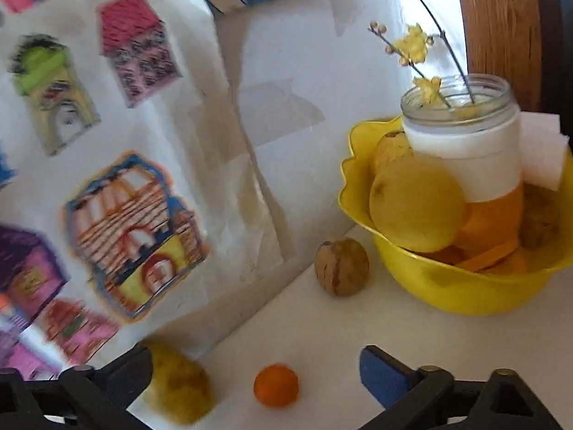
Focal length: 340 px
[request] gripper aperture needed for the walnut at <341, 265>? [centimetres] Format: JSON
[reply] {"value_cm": 4.7}
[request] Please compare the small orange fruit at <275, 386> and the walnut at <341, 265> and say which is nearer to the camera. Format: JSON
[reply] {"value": "small orange fruit"}
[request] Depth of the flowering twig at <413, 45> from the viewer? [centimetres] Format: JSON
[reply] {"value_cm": 20.0}
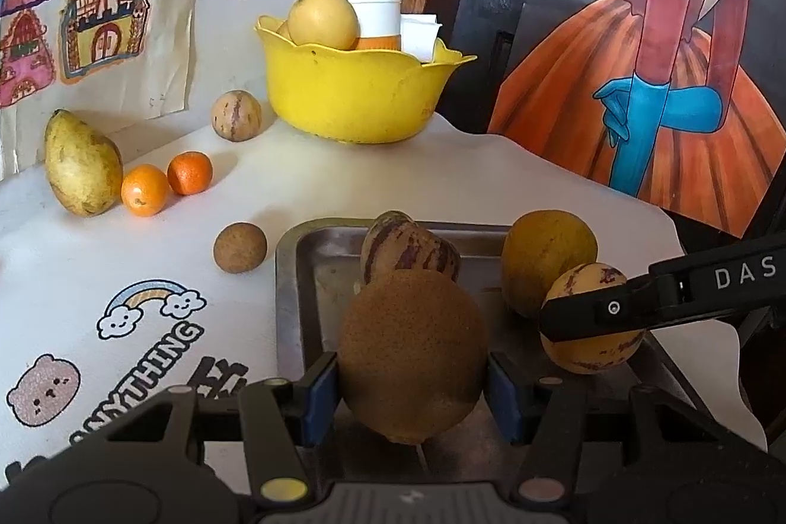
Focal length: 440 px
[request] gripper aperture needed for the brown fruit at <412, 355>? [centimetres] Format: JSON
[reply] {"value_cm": 4.6}
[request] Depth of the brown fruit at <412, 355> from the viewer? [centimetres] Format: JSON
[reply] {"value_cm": 12.7}
